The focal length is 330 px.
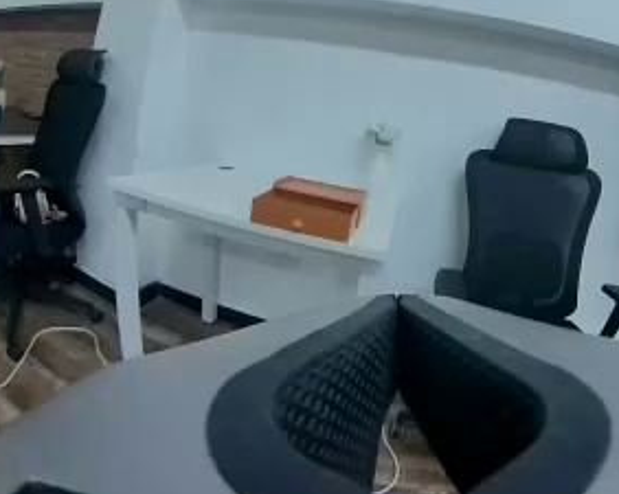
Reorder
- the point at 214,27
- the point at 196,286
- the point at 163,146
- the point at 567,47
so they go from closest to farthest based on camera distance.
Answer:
the point at 567,47, the point at 214,27, the point at 163,146, the point at 196,286

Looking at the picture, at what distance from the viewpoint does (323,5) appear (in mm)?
1142

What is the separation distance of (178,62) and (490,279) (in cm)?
169.5

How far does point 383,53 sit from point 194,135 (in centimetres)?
96.4

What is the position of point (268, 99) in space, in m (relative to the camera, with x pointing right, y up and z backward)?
(-0.199, 0.625, -1.373)

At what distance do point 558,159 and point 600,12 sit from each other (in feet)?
2.01

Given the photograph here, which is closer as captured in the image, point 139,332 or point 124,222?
point 124,222

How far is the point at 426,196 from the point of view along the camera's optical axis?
1.29 metres

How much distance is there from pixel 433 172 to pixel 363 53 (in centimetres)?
58.0

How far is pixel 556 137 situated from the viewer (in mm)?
968

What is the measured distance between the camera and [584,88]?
935 mm

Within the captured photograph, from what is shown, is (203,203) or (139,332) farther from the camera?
(139,332)

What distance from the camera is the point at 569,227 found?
1030 millimetres

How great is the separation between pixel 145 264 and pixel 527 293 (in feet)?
5.87

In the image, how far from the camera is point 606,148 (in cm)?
98.5

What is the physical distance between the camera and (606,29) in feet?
2.34

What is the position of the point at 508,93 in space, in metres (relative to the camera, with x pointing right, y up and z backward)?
(0.778, 0.579, -1.050)

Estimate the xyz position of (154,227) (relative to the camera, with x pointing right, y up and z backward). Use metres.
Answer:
(-0.810, 0.073, -1.772)

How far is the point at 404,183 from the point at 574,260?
75.0 centimetres

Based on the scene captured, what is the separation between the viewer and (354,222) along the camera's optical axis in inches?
33.11

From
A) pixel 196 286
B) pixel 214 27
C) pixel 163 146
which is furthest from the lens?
pixel 196 286

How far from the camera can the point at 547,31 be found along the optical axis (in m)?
0.82

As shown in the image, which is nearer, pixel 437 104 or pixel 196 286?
pixel 437 104
